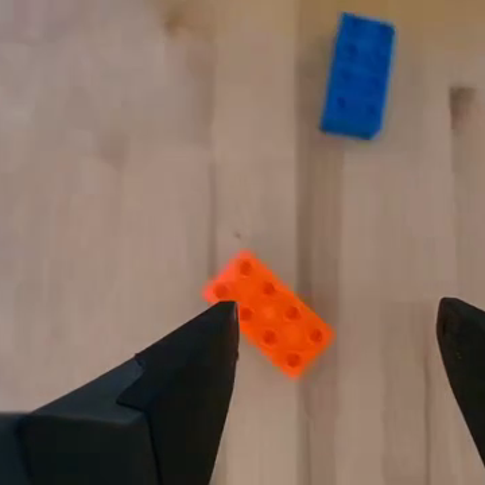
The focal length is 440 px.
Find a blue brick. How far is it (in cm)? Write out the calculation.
Location: (356, 76)
Endpoints: (328, 72), (390, 82)
Apparent size = √((390 − 328)² + (82 − 72)²) = 63 px
Real size ≈ 3.4 cm
Depth = focal length × real size ÷ apparent size = 440 × 3.4 ÷ 63 = 23.7 cm
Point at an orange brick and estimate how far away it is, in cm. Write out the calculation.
Location: (267, 313)
Endpoints: (222, 269), (315, 359)
Apparent size = √((315 − 222)² + (359 − 269)²) = 129 px
Real size ≈ 6.4 cm
Depth = focal length × real size ÷ apparent size = 440 × 6.4 ÷ 129 = 21.8 cm
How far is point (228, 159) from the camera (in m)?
0.240
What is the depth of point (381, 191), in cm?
24.8
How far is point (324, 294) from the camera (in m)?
0.238
